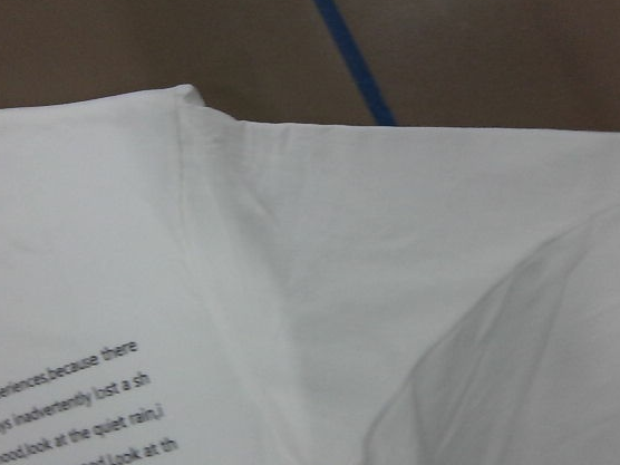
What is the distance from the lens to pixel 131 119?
1.081 feet

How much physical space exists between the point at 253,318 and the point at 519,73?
7.85 inches

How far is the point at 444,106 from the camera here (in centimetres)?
27.5

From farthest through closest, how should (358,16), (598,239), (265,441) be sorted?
(265,441) → (358,16) → (598,239)

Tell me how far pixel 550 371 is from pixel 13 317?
13.75 inches

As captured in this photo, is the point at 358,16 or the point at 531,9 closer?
the point at 531,9

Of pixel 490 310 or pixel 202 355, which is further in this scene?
pixel 202 355

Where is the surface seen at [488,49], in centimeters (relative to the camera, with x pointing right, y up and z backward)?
(9.2, 9.5, -26.8)

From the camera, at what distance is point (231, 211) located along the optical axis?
1.027ft

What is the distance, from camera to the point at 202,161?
1.039 feet

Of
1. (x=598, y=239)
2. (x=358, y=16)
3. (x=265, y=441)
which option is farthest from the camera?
(x=265, y=441)

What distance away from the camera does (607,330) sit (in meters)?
0.259

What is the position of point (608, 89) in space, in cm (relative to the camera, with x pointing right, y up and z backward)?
(14.5, 7.0, -25.4)

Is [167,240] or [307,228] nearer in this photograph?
[307,228]

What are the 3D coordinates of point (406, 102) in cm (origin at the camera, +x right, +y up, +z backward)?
(5.2, 7.1, -28.1)

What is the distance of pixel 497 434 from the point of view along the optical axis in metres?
0.277

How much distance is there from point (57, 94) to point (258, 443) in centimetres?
26.5

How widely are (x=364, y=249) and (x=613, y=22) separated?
166 millimetres

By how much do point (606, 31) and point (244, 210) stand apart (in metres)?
0.210

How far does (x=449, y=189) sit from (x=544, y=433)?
13.6 cm

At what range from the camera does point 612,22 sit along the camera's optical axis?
25.1cm

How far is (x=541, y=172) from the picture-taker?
26.4 cm

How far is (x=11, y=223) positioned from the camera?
1.186 ft
